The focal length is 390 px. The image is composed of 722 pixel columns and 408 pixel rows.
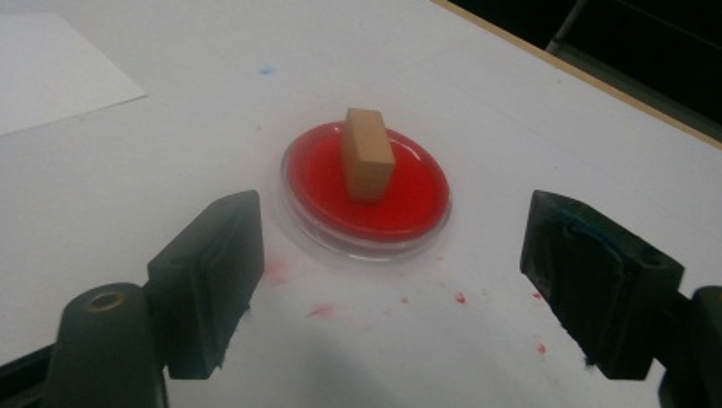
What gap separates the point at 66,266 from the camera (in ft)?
0.42

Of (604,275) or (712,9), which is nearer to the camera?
(604,275)

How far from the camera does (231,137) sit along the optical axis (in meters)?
0.19

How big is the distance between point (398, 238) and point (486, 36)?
321mm

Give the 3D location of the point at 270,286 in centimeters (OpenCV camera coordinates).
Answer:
(-3.3, 3.0, 14.2)

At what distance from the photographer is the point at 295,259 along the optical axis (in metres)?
0.15

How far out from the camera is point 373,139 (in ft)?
0.51

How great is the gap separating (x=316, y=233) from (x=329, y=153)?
43 mm

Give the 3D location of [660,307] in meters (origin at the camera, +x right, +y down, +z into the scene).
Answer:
(0.054, 0.019, 0.068)

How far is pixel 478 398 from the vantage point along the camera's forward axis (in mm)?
133

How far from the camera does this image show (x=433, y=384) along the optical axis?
0.13 metres

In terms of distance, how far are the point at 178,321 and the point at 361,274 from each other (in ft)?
0.31

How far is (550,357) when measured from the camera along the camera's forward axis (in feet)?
0.50

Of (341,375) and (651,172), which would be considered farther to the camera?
(651,172)

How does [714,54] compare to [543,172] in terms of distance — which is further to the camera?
[714,54]

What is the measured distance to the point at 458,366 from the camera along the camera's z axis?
13.9cm

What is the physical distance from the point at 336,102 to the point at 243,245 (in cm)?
16.7

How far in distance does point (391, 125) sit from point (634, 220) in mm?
159

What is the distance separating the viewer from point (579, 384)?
0.480 feet

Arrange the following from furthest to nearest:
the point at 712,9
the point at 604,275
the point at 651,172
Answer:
the point at 712,9
the point at 651,172
the point at 604,275

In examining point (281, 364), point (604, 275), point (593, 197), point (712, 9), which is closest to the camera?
point (604, 275)

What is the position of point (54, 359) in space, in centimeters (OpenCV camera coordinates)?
(-4.2, 2.1, 5.2)

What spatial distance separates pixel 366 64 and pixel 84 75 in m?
0.17
